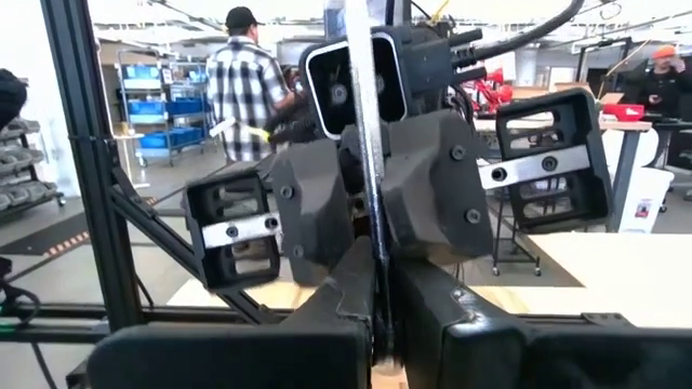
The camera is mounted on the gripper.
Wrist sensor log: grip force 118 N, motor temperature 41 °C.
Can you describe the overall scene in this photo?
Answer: The view is from a black robotic gripper in a bright indoor workshop, with a long, thin metallic object upright between its jaws. Behind it are light wooden tabletops, a dark metal frame and a shelf of blue bins. A person in a checked shirt stands facing away, and another person in an orange hat is at the right.
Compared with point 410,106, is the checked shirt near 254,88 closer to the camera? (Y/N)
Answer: N
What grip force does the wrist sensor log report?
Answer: 118 N
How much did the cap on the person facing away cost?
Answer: Can't tell from a photo.
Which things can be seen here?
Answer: A black gripper, a long thin metallic object, a dark metal frame, blue bins on a shelf, light wooden tabletops, a white bin and two people.
